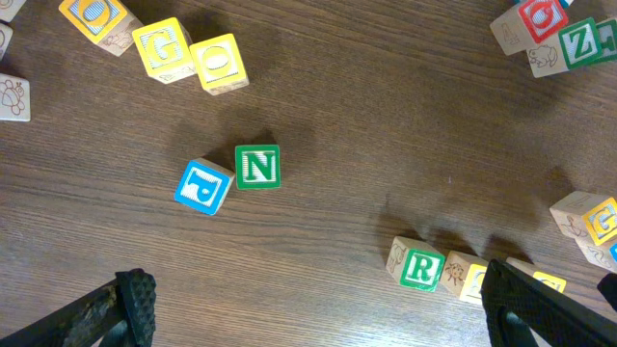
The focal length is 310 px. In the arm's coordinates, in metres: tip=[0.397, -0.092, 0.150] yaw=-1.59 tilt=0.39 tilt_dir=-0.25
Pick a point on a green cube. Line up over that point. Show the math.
Green cube: at (257, 158)
Where the gripper would land: (288, 201)
Offset right in the image ~ -0.022 m
Offset up in the image ~ 0.035 m
Image right, in the arm's axes = (cos(yaw), sin(yaw)) = (cos(-1.59), sin(-1.59)) = (-0.019, -1.000)
Image up, in the arm's axes = (-sin(yaw), cos(yaw)) = (1.000, -0.019)
Move = offset right * image right + offset up * image up = -0.022 * (-0.019, -1.000) + 0.035 * (1.000, -0.019) = (0.035, 0.021) m
Goal = tip + move = (0.397, -0.092) + (0.035, 0.021) = (0.432, -0.071) m
Distance to move = sqrt(0.035**2 + 0.021**2) = 0.041 m
Lined up before the move (within 0.02 m)? 0.041 >= 0.02, so no
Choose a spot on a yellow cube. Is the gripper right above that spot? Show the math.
Yellow cube: at (215, 53)
Where the gripper would land: (288, 201)
Offset right in the image ~ -0.050 m
Offset up in the image ~ 0.104 m
Image right, in the arm's axes = (cos(yaw), sin(yaw)) = (cos(-1.59), sin(-1.59)) = (-0.019, -1.000)
Image up, in the arm's axes = (-sin(yaw), cos(yaw)) = (1.000, -0.019)
Move = offset right * image right + offset up * image up = -0.050 * (-0.019, -1.000) + 0.104 * (1.000, -0.019) = (0.105, 0.048) m
Goal = tip + move = (0.397, -0.092) + (0.105, 0.048) = (0.502, -0.044) m
Distance to move = sqrt(0.105**2 + 0.048**2) = 0.115 m
Lined up (within 0.02 m)? 0.115 >= 0.02, so no
